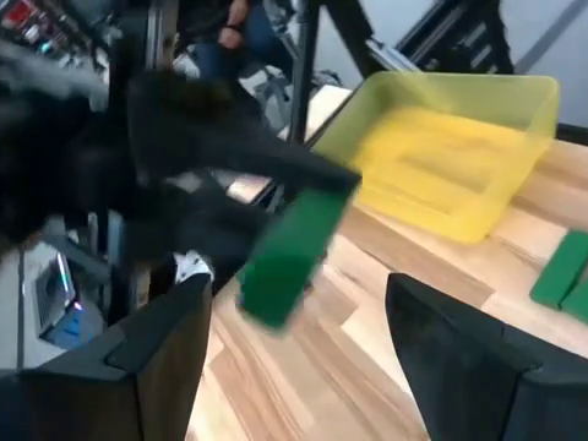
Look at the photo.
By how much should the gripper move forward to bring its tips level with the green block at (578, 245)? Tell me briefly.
228 millimetres or so.
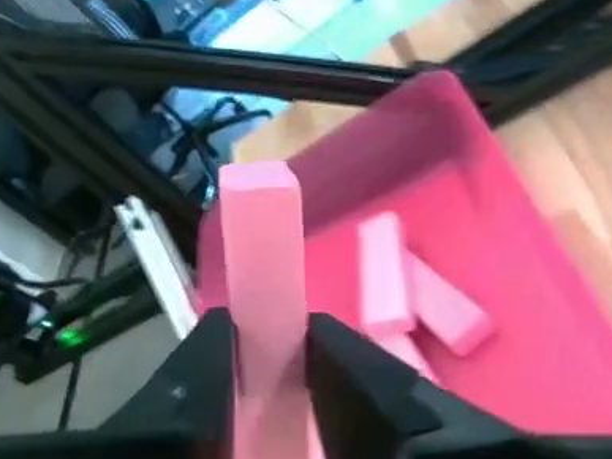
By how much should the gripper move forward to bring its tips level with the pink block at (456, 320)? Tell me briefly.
132 millimetres or so.
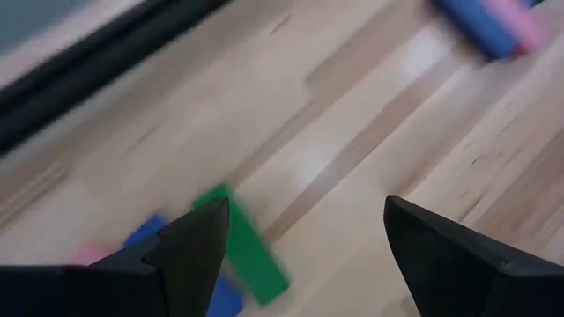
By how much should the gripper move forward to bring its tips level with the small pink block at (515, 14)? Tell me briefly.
144 millimetres or so.
